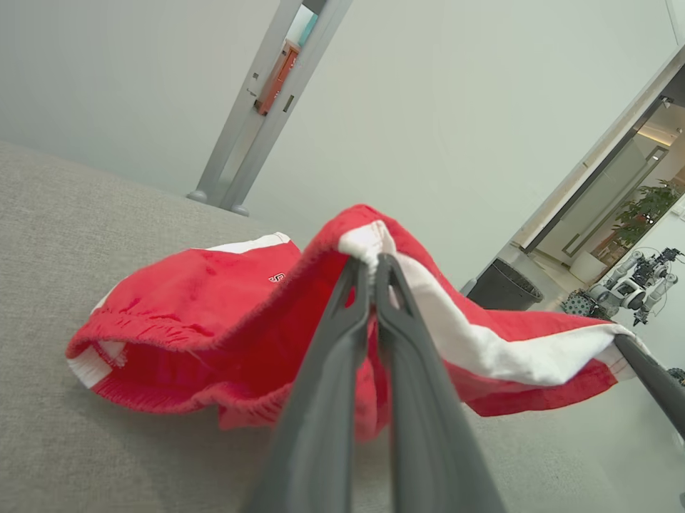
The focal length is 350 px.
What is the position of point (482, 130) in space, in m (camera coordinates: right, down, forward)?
(0.376, -0.338, 0.896)

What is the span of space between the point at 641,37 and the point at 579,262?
4.249 metres

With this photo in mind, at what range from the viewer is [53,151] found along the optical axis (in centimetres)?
59.1

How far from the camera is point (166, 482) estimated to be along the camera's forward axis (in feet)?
0.628

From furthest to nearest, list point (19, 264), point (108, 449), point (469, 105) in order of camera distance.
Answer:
point (469, 105) > point (19, 264) > point (108, 449)

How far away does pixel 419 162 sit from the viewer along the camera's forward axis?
0.879 meters

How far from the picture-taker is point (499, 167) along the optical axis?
1.011 m

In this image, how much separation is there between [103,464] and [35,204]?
22.2 centimetres

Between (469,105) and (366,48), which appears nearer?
(366,48)

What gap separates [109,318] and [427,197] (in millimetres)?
889

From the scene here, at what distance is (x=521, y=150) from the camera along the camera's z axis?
99.8 centimetres

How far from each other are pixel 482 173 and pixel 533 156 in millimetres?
192

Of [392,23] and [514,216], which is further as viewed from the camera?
[514,216]

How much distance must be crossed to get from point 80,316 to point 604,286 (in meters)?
4.182

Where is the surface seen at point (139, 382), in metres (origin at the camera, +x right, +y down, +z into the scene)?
(-0.113, 0.071, 0.199)

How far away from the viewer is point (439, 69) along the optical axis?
74.0 centimetres

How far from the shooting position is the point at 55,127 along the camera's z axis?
57.1 cm

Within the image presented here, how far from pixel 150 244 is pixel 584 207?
17.426 feet

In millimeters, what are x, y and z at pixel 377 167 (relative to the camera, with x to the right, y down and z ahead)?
(88, -219, 842)

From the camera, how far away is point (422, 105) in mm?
783

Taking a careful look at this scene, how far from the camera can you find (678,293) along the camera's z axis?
3550 millimetres

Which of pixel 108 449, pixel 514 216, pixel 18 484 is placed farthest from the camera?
pixel 514 216
